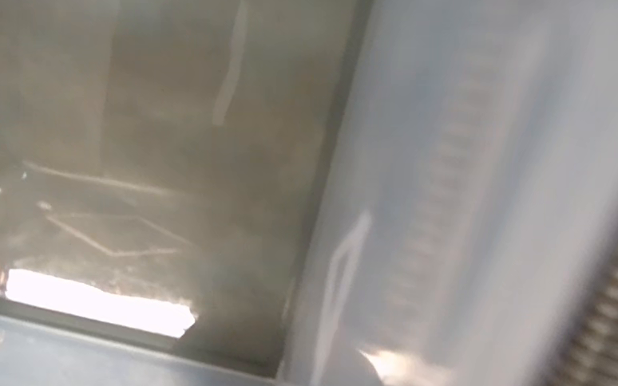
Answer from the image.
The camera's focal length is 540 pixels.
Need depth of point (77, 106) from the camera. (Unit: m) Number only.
0.07

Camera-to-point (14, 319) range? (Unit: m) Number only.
0.08

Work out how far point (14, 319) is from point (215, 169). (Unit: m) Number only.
0.04

